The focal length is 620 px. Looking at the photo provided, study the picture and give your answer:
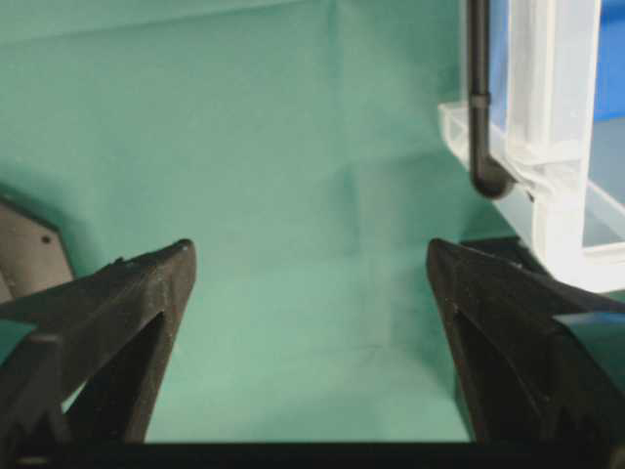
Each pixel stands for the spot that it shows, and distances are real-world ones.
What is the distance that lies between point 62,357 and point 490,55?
9.30 inches

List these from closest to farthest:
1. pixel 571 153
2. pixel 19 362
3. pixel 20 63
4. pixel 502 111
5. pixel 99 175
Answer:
pixel 19 362, pixel 571 153, pixel 502 111, pixel 20 63, pixel 99 175

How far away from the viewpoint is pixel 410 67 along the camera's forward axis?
36.4 cm

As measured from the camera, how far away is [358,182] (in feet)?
1.287

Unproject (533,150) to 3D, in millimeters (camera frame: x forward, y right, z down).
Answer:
(223, 83, -28)

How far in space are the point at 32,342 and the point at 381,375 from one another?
1.297 feet

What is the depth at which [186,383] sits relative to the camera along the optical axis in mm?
450

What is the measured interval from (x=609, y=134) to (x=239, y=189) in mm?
222

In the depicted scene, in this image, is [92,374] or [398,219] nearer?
[92,374]

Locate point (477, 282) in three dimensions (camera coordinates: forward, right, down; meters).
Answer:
(0.127, 0.036, 0.011)

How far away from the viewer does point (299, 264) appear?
1.358ft

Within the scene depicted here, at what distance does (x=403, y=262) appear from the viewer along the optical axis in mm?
422

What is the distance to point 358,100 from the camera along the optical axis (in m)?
0.369

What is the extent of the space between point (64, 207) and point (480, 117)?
249mm

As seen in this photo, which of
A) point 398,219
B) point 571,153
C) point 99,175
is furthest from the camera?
point 398,219

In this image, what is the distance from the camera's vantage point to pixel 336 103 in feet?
1.207

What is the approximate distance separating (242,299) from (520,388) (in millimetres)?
305

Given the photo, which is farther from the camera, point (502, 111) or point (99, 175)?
point (99, 175)

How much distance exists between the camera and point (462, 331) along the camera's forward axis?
14.1cm

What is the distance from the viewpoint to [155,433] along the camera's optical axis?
0.468 meters

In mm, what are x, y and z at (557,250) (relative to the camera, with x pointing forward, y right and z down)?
(240, 98, 8)

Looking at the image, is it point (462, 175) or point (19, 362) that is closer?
point (19, 362)

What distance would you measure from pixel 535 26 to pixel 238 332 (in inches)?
11.60
